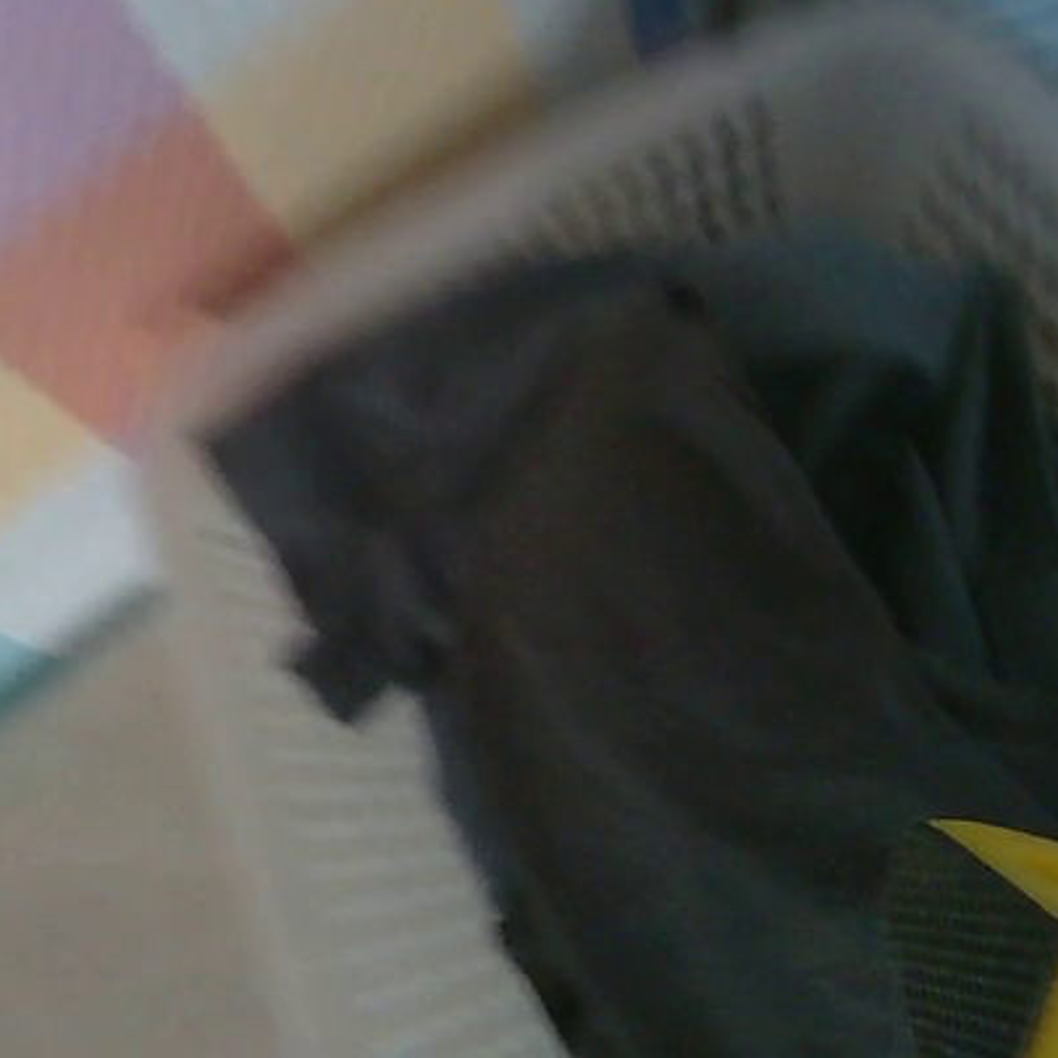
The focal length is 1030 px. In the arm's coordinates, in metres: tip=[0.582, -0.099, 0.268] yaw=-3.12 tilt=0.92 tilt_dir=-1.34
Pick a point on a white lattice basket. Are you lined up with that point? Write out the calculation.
White lattice basket: at (337, 886)
Where the gripper would land if it went straight down: (607, 935)
Error right in the image ≈ -0.068 m
Error up in the image ≈ 0.013 m
Image right, in the arm's axes = (cos(yaw), sin(yaw)) = (cos(-3.12), sin(-3.12)) = (-1.000, -0.022)
Image up, in the arm's axes = (-sin(yaw), cos(yaw)) = (0.022, -1.000)
Move = error right · image right + error up · image up = -0.068 · (-1.000, -0.022) + 0.013 · (0.022, -1.000) = (0.068, -0.012) m
Goal = tip + move = (0.582, -0.099) + (0.068, -0.012) = (0.650, -0.111) m
Distance to move = √(0.068² + (-0.012)²) = 0.069 m
Lined up (within 0.02 m)? 0.069 ≥ 0.02, so no
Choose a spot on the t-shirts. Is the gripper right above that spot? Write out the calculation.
T-shirts: at (704, 728)
Where the gripper would land if it went straight down: (607, 935)
Error right in the image ≈ 0.026 m
Error up in the image ≈ 0.041 m
Image right, in the arm's axes = (cos(yaw), sin(yaw)) = (cos(-3.12), sin(-3.12)) = (-1.000, -0.022)
Image up, in the arm's axes = (-sin(yaw), cos(yaw)) = (0.022, -1.000)
Move = error right · image right + error up · image up = 0.026 · (-1.000, -0.022) + 0.041 · (0.022, -1.000) = (-0.025, -0.042) m
Goal = tip + move = (0.582, -0.099) + (-0.025, -0.042) = (0.557, -0.141) m
Distance to move = √((-0.025)² + (-0.042)²) = 0.049 m
Lined up (within 0.02 m)? 0.049 ≥ 0.02, so no
